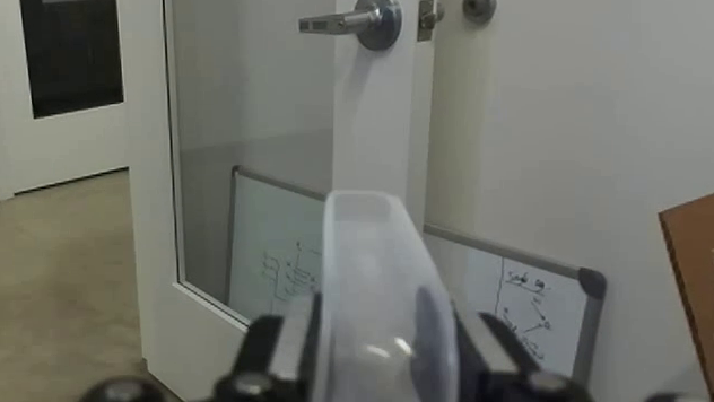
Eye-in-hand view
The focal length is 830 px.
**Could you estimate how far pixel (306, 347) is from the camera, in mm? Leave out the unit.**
146

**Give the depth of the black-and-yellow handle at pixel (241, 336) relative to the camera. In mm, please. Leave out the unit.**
can't see any black-and-yellow handle

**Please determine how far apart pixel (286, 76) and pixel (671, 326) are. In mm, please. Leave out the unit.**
669

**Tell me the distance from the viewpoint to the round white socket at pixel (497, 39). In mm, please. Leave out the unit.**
round white socket not found

